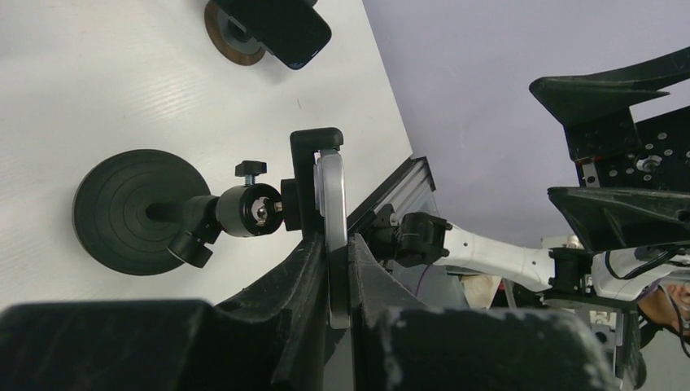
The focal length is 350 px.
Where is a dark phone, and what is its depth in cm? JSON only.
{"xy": [281, 22], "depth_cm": 42.5}
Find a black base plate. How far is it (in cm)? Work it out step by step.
Location: (145, 177)
Endpoints: (112, 269), (159, 151)
Apparent size = √((159 − 112)² + (269 − 151)²) = 127 px
Actual size ≈ 11.0 cm
Distance = focal length × actual size ÷ apparent size = 350 × 11.0 ÷ 127 = 30.3 cm
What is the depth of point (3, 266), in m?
0.286
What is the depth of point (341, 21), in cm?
67.4
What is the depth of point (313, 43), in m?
0.454
